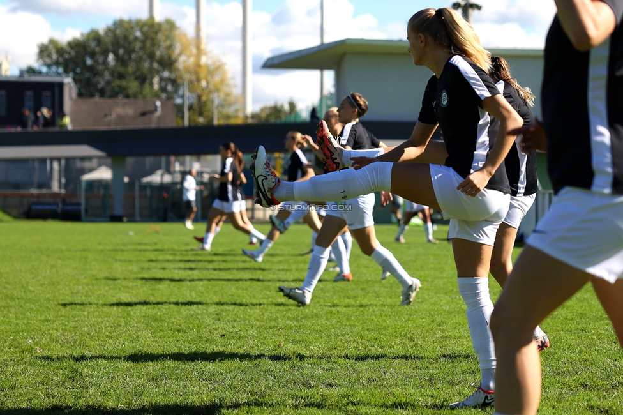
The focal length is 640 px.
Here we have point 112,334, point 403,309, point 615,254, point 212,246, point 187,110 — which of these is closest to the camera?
point 615,254

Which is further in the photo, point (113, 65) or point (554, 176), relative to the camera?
point (113, 65)

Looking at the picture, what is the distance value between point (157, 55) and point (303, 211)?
64.3 m

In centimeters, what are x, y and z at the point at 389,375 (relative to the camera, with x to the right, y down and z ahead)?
(48, 103, 394)

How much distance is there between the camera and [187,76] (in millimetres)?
64688

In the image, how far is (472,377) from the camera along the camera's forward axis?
12.7ft

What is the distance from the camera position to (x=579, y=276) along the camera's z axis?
2041 millimetres

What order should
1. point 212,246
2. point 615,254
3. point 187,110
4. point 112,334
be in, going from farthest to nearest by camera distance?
point 187,110 > point 212,246 > point 112,334 > point 615,254

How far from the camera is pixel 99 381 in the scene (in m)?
3.78

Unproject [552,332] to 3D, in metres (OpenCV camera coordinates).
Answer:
(1.97, 1.03, 5.24)

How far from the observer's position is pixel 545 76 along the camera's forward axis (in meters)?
2.18

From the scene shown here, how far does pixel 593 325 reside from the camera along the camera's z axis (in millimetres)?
5559

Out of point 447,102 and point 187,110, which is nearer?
point 447,102

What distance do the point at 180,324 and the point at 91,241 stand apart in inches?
502

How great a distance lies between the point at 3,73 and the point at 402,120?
184ft

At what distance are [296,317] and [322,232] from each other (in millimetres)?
1084

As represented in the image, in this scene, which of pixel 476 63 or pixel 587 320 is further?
pixel 587 320

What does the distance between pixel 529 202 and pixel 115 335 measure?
334 centimetres

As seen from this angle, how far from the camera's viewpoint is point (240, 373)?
13.0 ft

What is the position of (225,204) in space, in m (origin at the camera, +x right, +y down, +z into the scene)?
(-1.79, -0.06, 13.30)

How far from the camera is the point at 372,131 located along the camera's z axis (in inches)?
1286

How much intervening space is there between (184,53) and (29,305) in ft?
197

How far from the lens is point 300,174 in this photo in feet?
36.2
